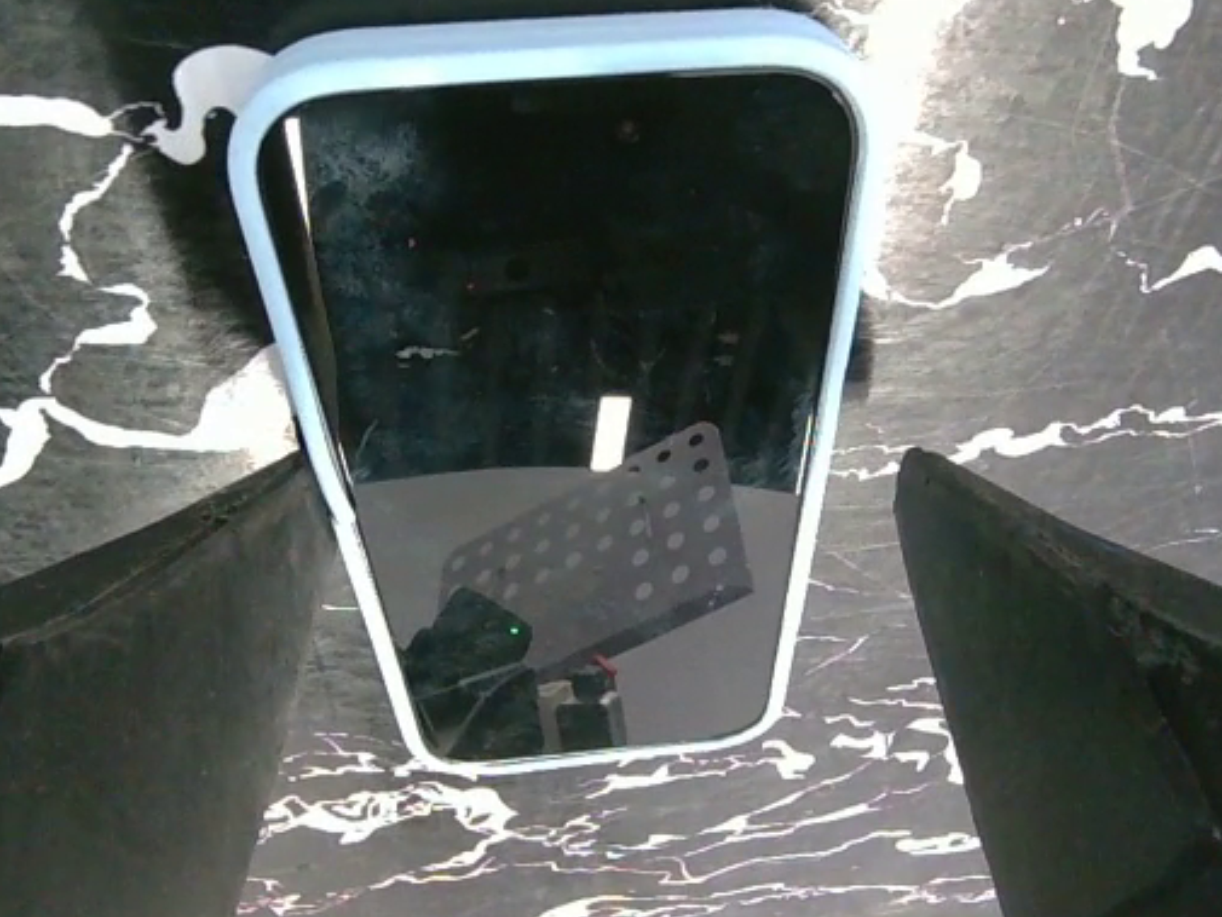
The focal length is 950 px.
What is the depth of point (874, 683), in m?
0.22
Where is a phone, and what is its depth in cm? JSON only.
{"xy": [557, 250], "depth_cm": 12.1}
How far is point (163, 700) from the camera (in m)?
0.09
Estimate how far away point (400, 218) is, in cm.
11.5
